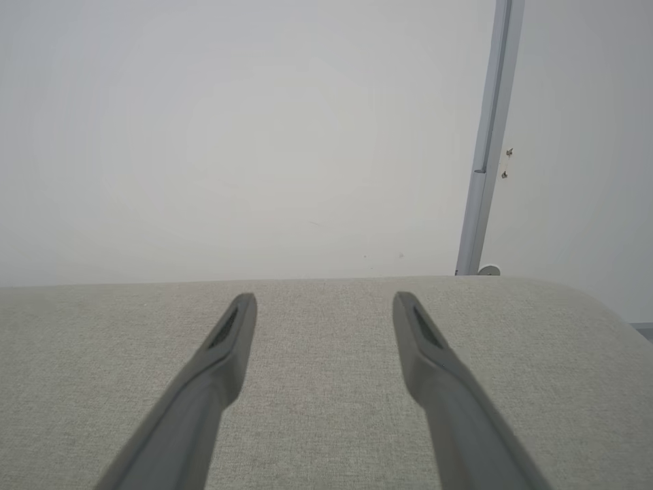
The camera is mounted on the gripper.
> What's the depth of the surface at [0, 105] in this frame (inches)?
Approximately 17.8 inches
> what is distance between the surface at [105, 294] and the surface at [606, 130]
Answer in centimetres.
Approximately 80.5 centimetres
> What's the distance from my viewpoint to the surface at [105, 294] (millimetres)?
Approximately 422 millimetres
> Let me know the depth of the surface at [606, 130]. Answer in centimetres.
Approximately 55.3 centimetres
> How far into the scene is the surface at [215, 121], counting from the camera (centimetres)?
Approximately 48.5 centimetres
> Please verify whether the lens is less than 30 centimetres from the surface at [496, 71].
No
